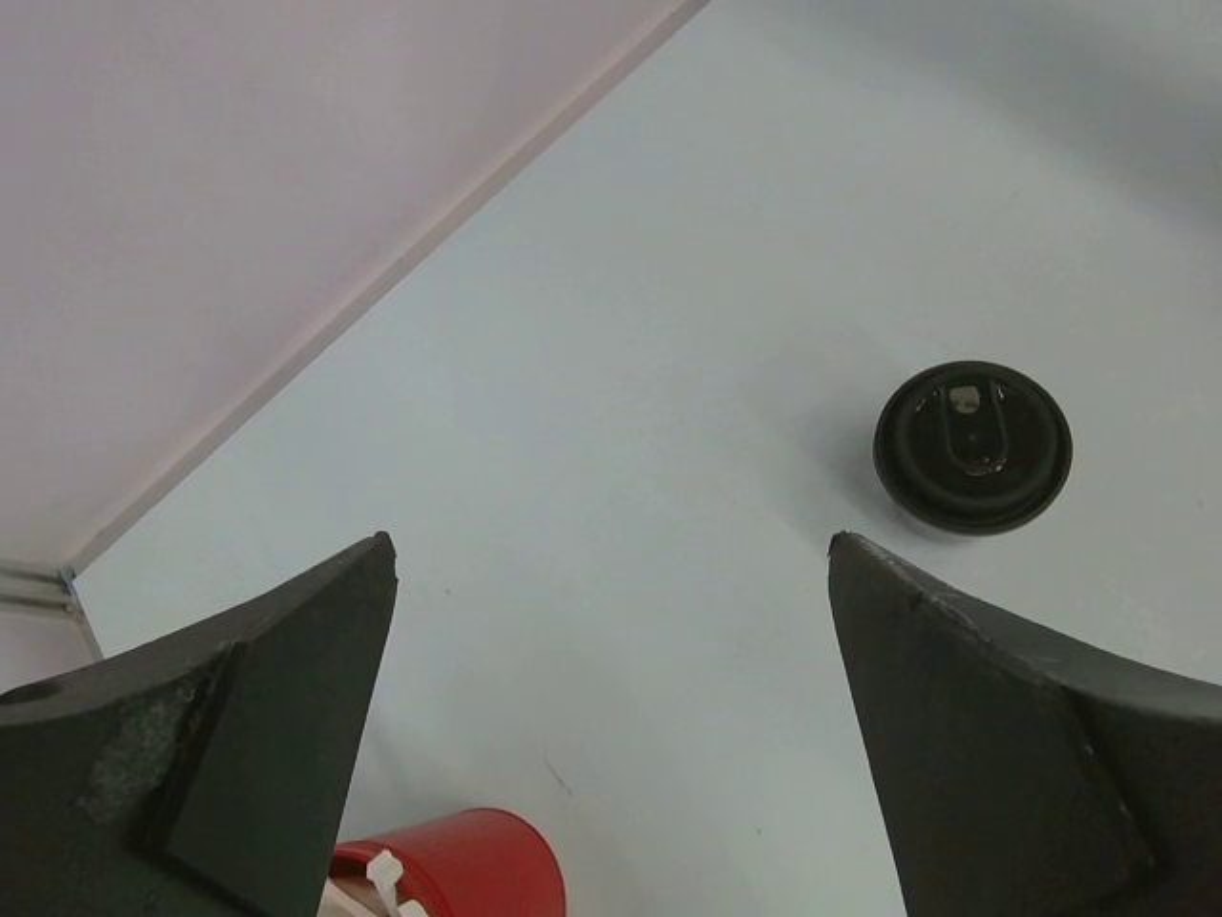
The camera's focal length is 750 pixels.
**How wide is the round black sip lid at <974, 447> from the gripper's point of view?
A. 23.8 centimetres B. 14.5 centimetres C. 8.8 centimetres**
C. 8.8 centimetres

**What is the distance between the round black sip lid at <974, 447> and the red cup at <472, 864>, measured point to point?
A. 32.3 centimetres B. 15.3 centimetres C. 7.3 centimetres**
A. 32.3 centimetres

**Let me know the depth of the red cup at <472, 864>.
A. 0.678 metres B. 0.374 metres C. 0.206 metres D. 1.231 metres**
B. 0.374 metres

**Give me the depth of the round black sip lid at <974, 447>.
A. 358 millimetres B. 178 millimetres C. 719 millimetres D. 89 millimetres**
A. 358 millimetres

